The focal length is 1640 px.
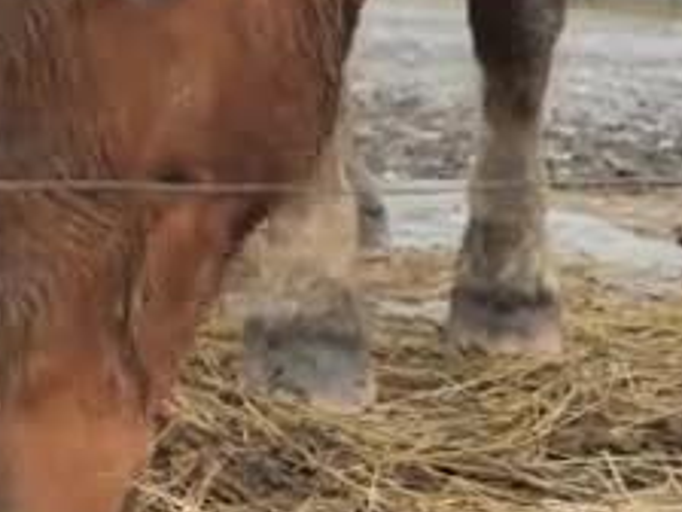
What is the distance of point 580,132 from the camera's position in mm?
8827

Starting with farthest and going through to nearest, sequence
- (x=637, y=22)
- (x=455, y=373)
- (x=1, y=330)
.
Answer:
(x=637, y=22) → (x=455, y=373) → (x=1, y=330)

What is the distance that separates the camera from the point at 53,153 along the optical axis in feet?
6.47

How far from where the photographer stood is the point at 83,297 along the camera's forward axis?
2.00 meters

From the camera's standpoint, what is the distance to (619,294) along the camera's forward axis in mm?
4635

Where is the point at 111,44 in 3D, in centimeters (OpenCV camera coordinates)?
(-28, -26, 200)

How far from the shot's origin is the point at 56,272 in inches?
77.3

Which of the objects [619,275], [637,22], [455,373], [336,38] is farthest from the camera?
[637,22]

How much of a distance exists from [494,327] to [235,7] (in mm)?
1796

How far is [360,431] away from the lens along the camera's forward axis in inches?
118

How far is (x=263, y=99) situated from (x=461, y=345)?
1.71 m

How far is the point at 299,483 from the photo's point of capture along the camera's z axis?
8.97ft

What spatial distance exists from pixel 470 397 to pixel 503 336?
0.39 meters

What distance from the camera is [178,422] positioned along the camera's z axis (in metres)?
2.88

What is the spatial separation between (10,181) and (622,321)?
8.17 feet

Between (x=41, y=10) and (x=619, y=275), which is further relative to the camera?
(x=619, y=275)

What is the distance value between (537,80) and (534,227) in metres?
0.40

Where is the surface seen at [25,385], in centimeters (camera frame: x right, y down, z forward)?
(-37, 15, 190)

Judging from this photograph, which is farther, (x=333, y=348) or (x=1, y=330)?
(x=333, y=348)

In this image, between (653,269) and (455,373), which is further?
(653,269)

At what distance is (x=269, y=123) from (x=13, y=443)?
60 centimetres

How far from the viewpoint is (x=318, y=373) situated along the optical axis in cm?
320

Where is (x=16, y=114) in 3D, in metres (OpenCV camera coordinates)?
(-0.39, -0.17, 1.95)
